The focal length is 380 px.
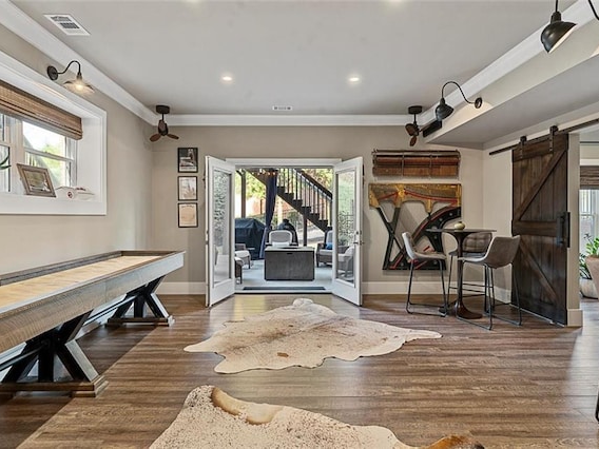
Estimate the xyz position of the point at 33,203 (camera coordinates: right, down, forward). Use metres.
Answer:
(-2.17, -0.17, 3.02)

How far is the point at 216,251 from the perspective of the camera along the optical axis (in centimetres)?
544

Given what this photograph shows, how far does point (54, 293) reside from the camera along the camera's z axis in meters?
2.07

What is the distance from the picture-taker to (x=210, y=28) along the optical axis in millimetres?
3090

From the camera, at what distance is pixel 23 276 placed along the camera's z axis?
2.68m

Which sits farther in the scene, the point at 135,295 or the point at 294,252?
the point at 294,252

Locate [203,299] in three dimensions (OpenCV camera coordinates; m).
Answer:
(-1.40, 1.09, 5.46)

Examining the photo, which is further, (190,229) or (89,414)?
(190,229)

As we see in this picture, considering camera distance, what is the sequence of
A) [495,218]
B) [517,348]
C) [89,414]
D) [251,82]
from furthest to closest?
1. [495,218]
2. [251,82]
3. [517,348]
4. [89,414]

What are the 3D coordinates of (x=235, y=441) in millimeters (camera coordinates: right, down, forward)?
(-334, 1131, 1977)

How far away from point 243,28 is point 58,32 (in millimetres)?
1561

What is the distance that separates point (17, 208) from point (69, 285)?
1009 millimetres

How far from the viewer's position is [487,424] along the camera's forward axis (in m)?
2.23

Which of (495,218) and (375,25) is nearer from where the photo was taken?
(375,25)

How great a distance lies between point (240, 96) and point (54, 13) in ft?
7.50

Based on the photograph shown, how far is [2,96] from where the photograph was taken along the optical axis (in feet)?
9.37

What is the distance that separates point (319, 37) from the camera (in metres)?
3.24

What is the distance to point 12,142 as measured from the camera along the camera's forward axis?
3.10 m

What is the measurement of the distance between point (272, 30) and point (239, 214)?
9832 millimetres

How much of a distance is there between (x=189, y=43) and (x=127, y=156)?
83.1 inches

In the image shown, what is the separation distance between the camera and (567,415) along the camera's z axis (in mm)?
2352

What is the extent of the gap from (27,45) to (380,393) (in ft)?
12.5

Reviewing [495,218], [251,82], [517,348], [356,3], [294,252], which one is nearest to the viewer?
[356,3]
